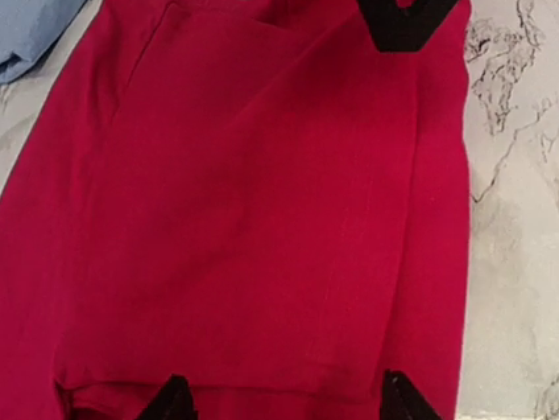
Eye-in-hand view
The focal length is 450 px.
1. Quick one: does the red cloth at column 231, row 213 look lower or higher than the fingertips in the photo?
Higher
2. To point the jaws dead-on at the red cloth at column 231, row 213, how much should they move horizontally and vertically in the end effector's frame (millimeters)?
21 left / 1 up
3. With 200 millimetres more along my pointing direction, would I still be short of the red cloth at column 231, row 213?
Nope
